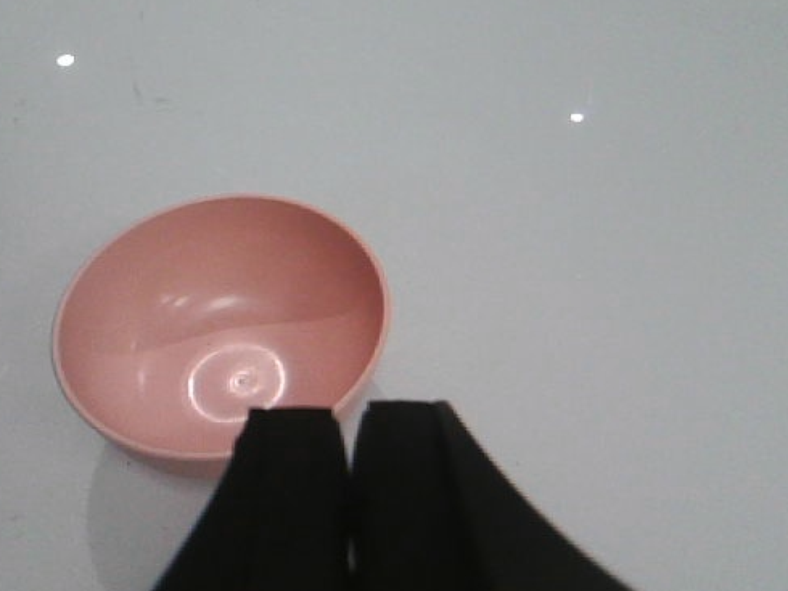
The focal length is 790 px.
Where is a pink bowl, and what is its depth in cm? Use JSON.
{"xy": [227, 307], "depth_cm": 37.3}
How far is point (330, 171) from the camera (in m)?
0.465
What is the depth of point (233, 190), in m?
0.458
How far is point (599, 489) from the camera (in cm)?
32.4
